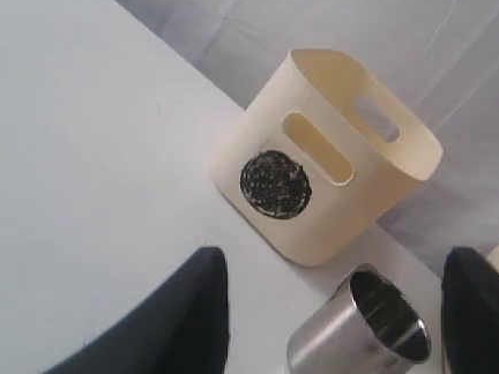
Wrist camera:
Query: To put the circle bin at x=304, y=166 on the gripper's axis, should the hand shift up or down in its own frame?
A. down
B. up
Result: A
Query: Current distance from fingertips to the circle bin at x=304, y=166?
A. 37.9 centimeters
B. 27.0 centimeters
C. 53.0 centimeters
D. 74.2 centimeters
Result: A
